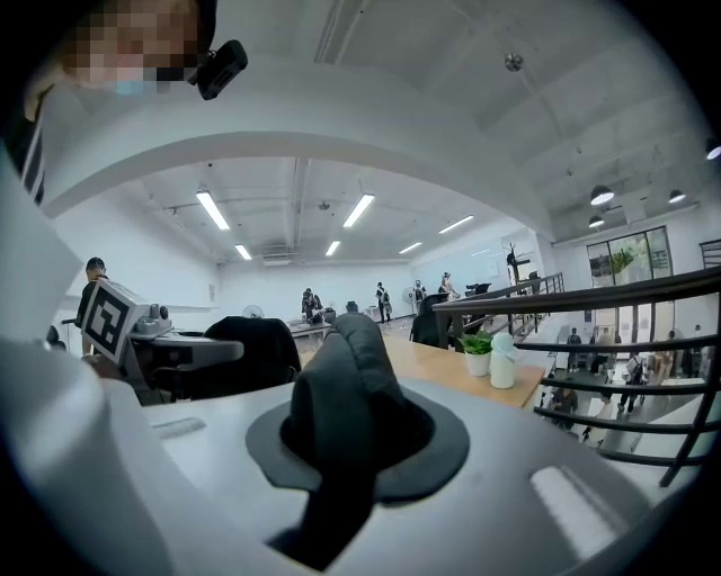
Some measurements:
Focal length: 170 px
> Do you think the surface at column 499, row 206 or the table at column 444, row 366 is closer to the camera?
I'd say the table at column 444, row 366.
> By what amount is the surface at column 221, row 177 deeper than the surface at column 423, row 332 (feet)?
2.5 feet, approximately.
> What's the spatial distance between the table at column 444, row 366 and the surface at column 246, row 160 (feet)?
Estimated: 11.7 feet.
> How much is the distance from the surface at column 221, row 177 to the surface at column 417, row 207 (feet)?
About 16.3 feet, straight-line.
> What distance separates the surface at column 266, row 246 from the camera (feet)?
Maybe 18.3 feet.
